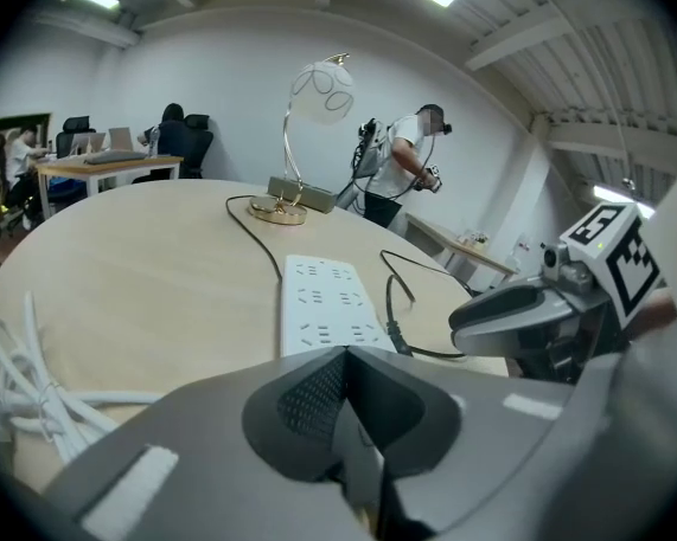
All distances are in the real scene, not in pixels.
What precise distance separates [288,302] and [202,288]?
0.330 ft

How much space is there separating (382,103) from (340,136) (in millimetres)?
541

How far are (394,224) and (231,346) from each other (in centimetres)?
208.7

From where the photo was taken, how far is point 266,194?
0.583 meters

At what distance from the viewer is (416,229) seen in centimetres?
204.2

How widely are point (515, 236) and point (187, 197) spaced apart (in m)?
3.361

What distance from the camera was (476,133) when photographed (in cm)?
142.4

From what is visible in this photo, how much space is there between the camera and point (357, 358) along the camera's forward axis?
0.323 feet

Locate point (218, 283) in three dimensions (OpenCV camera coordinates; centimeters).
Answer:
(-12.9, 1.5, 17.6)

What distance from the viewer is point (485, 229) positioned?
207.5 cm

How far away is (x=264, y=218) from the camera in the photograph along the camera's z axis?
1.205 feet

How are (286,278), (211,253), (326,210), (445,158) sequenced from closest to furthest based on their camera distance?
1. (286,278)
2. (211,253)
3. (326,210)
4. (445,158)

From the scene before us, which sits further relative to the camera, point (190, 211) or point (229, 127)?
point (229, 127)

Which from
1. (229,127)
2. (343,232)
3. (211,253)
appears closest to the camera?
(211,253)

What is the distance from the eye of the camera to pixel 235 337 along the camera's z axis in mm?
132

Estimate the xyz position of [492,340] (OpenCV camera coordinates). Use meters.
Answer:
(0.115, 0.055, 0.104)

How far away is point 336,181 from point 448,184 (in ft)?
4.414

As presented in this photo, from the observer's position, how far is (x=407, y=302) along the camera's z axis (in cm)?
26.4

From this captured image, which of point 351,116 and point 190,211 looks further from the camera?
point 351,116

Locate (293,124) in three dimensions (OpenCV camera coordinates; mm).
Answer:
(-439, -1350, 1358)

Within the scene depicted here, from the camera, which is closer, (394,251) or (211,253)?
(211,253)

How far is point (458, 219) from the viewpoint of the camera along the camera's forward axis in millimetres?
2020

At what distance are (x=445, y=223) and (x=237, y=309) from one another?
2470 mm
